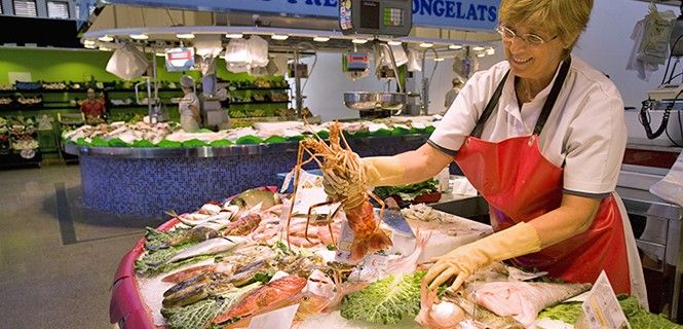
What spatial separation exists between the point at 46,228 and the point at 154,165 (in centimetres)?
169

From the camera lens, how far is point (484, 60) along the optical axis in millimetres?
13195

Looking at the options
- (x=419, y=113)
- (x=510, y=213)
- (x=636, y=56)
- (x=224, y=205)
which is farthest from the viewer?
(x=419, y=113)

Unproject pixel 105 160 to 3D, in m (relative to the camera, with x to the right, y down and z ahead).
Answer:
(-3.50, -0.05, 7.20)

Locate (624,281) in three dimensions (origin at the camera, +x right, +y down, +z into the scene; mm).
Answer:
(1063, 437, 1822)

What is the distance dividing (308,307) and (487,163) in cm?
87

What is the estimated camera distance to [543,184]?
5.41 feet

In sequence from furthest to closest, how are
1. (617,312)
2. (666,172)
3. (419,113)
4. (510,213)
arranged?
1. (419,113)
2. (666,172)
3. (510,213)
4. (617,312)

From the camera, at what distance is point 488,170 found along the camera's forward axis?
1.82m

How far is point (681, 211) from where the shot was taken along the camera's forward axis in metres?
2.84

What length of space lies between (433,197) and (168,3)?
169 inches

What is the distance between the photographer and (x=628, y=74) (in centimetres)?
945

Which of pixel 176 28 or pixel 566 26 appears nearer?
pixel 566 26

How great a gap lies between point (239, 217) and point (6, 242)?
517 cm

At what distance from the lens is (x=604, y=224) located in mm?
1720

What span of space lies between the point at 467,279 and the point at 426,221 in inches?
33.2

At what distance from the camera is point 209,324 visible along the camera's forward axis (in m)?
1.38

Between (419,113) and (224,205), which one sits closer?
(224,205)

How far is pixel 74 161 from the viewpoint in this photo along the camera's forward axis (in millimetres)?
13102

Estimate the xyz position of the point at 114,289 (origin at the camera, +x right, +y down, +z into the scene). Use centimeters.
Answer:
(-85, 47, 182)

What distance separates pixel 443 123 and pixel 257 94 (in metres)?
15.2

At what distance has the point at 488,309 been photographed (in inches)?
53.7
